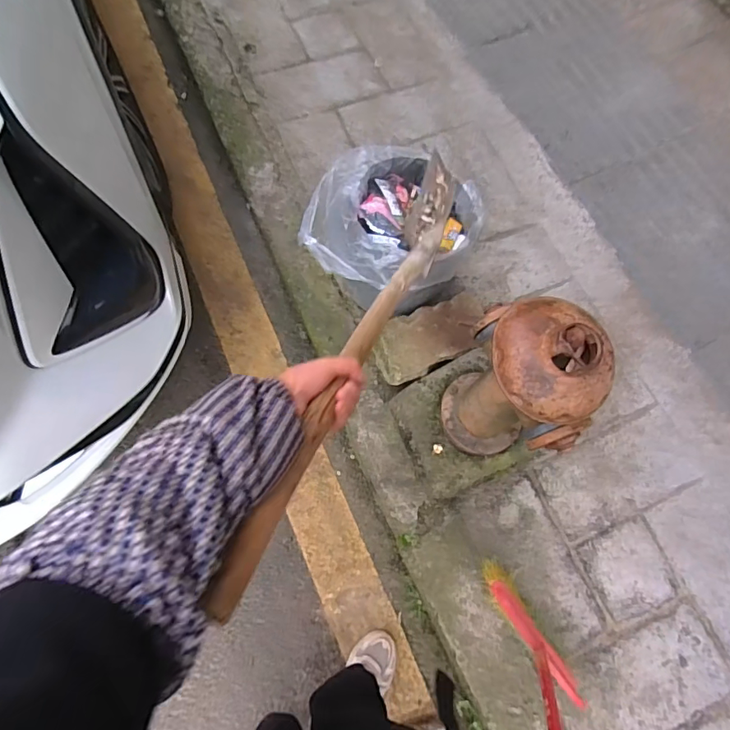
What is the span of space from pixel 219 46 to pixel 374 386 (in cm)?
126.7

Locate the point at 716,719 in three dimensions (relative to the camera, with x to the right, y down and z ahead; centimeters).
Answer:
(74.2, 74.8, 103.2)

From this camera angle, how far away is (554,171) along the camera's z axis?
1.50 m

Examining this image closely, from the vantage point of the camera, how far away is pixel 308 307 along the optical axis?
1.29m

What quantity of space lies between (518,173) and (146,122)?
3.871 feet

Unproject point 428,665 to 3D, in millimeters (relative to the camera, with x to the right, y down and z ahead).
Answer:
(146, 687, 1117)

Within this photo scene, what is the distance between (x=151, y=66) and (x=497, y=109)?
3.857ft

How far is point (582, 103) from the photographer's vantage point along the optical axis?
5.317ft

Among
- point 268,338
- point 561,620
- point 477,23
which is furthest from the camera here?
point 477,23

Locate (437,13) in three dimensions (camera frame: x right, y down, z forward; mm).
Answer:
(259, -1252, 1703)

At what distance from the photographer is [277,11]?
164.8cm

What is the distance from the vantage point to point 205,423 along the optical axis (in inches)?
14.53

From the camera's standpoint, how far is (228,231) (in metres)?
1.46

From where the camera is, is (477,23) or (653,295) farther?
(477,23)

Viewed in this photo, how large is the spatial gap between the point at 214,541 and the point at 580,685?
104.2cm

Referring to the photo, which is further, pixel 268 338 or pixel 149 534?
pixel 268 338

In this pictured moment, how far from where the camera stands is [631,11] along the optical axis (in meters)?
1.78

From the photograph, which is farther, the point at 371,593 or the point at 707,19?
the point at 707,19

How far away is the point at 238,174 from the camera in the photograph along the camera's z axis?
4.698 ft

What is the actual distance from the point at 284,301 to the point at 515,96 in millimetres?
1057

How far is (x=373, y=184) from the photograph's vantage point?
1097 millimetres

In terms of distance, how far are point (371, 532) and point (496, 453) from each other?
376 millimetres

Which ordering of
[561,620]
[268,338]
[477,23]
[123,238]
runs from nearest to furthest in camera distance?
1. [123,238]
2. [561,620]
3. [268,338]
4. [477,23]
